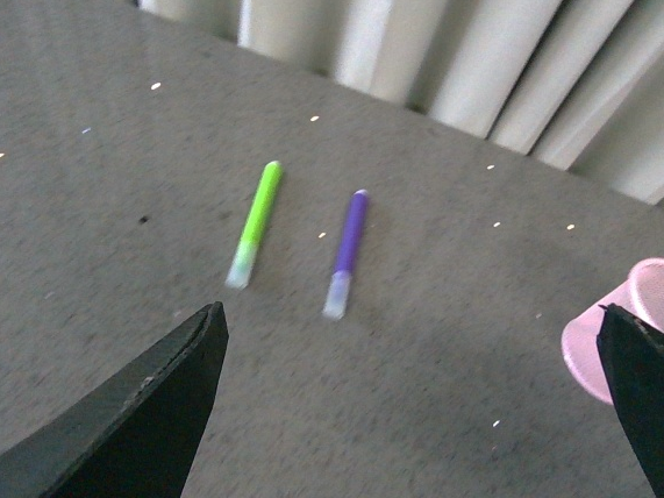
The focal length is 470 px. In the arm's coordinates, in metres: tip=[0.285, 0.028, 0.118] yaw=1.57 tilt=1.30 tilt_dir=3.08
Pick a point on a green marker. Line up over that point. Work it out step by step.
Green marker: pixel (255, 222)
Going straight down, the gripper lands: below the picture
Offset right in the picture ≈ -0.053 m
Offset up in the picture ≈ 0.216 m
Picture right, in the arm's axes = (cos(yaw), sin(yaw)) = (cos(1.57), sin(1.57)) = (0.001, 1.000)
Picture up, in the arm's axes = (-sin(yaw), cos(yaw)) = (-1.000, 0.001)
Move = offset right × picture right + offset up × picture up = -0.053 × (0.001, 1.000) + 0.216 × (-1.000, 0.001) = (-0.216, -0.053) m
Target = tip + move = (0.285, 0.028) + (-0.216, -0.053) = (0.069, -0.025) m
Length of the move = √((-0.216)² + (-0.053)²) = 0.222 m
Lined up before the move (within 0.02 m)? 0.222 ≥ 0.02, so no
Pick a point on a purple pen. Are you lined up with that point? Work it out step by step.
Purple pen: pixel (348, 251)
Going straight down, the gripper lands: below the picture
Offset right in the picture ≈ 0.028 m
Offset up in the picture ≈ 0.206 m
Picture right, in the arm's axes = (cos(yaw), sin(yaw)) = (cos(1.57), sin(1.57)) = (0.001, 1.000)
Picture up, in the arm's axes = (-sin(yaw), cos(yaw)) = (-1.000, 0.001)
Move = offset right × picture right + offset up × picture up = 0.028 × (0.001, 1.000) + 0.206 × (-1.000, 0.001) = (-0.206, 0.028) m
Target = tip + move = (0.285, 0.028) + (-0.206, 0.028) = (0.079, 0.056) m
Length of the move = √((-0.206)² + 0.028²) = 0.208 m
Lined up (within 0.02 m)? 0.208 ≥ 0.02, so no
